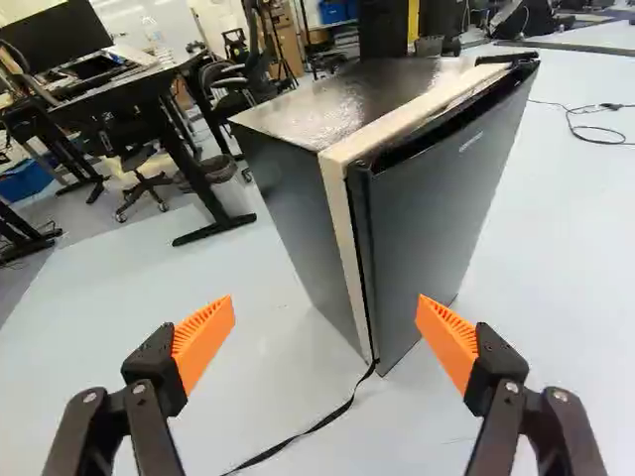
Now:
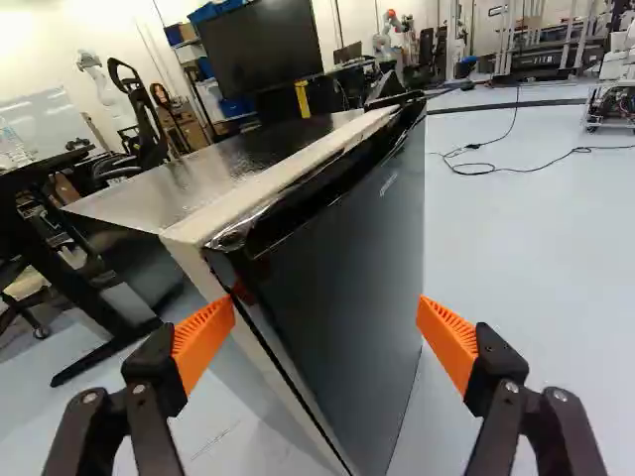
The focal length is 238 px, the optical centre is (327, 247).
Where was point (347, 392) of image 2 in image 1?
[392, 283]
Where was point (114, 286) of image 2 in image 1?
[222, 182]
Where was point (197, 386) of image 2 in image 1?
[272, 271]
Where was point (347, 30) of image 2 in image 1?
out of view
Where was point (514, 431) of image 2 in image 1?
on the gripper
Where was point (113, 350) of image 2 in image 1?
[216, 231]
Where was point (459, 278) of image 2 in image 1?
[523, 249]
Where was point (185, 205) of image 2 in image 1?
[330, 132]
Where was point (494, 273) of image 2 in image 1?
[564, 254]
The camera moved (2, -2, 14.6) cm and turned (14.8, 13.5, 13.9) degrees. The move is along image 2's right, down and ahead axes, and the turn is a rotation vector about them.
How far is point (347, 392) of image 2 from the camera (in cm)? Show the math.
Same point in image 1: (392, 283)
Lens distortion: small
Corrected for the turn = (392, 283) rotated by (-14.8, -13.5, -13.9) degrees = (351, 336)
Parallax in y = 336 - 392 = -56 px
Pixels from centre = 336 - 247 = 89 px
Depth = (focal length × move down - pixels from centre × move ahead) / parallax = (238 × (-2) - 89 × 14.6) / (-56) = (-476 - 1299.4) / (-56) = -1775.4 / (-56) = 31.7 cm
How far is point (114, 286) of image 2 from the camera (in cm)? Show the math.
Same point in image 1: (222, 182)
Lens distortion: small
Corrected for the turn = (222, 182) rotated by (-14.8, -13.5, -13.9) degrees = (143, 277)
Parallax in x = 143 - 114 = 29 px
Pixels from centre = 143 - 327 = -184 px
Depth = (focal length × move right - pixels from centre × move ahead) / parallax = (238 × 2 - (-184) × 14.6) / 29 = (476 - (-2686.4)) / 29 = 3162.4 / 29 = 109.0 cm
